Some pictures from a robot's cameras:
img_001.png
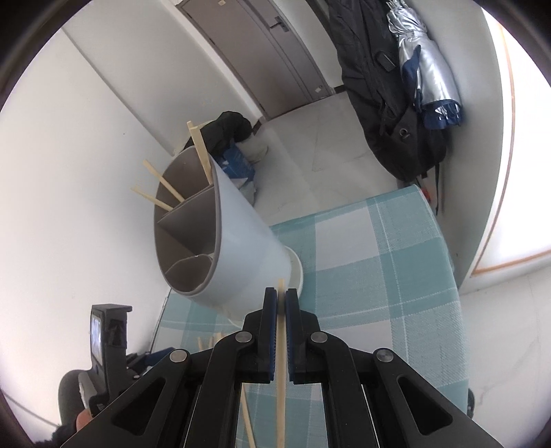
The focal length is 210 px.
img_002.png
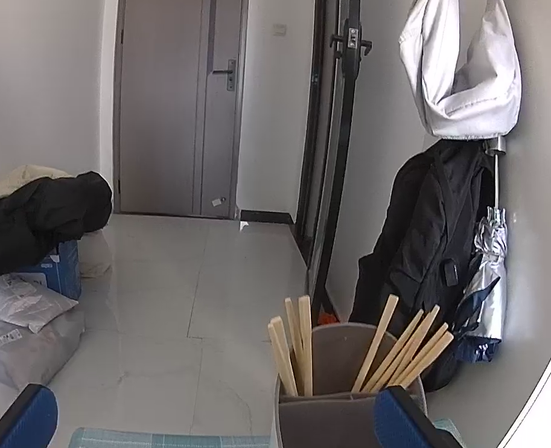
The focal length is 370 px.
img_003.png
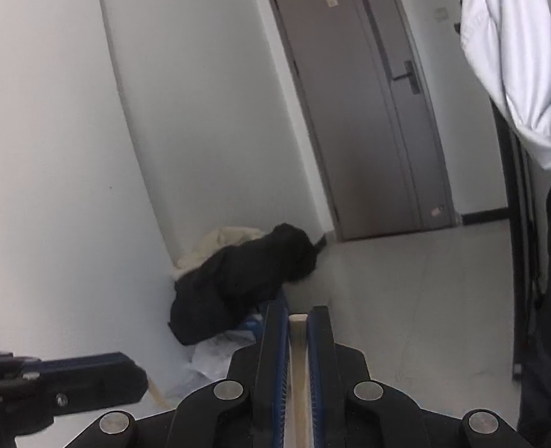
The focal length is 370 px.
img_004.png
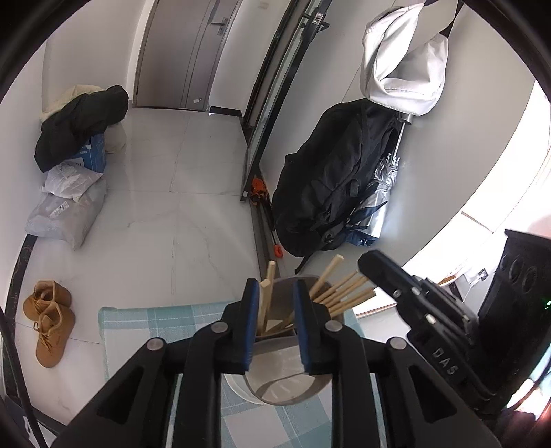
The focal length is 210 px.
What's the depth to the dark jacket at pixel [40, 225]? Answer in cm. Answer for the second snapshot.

93.7 cm

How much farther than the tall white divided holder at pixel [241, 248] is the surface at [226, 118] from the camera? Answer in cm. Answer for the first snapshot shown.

94.8 cm

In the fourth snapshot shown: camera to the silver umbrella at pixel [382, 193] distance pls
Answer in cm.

41.9 cm

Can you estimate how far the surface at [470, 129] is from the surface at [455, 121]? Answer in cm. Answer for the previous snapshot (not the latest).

10.6 cm

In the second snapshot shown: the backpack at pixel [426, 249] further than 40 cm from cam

yes

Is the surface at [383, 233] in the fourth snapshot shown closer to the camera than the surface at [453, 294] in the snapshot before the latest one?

yes

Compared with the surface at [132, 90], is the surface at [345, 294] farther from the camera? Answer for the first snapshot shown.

no

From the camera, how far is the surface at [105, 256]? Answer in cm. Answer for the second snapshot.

157.4 cm

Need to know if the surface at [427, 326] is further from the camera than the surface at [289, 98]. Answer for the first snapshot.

no

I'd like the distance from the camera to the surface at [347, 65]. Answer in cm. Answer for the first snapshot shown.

25.3 cm

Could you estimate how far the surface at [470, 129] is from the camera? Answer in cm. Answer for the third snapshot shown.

198.6 cm

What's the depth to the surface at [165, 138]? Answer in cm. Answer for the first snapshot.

113.7 cm

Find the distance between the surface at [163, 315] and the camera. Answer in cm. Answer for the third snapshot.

126.9 cm

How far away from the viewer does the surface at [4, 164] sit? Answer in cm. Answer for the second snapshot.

111.8 cm

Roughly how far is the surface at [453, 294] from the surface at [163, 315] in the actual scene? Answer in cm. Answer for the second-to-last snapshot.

119.5 cm

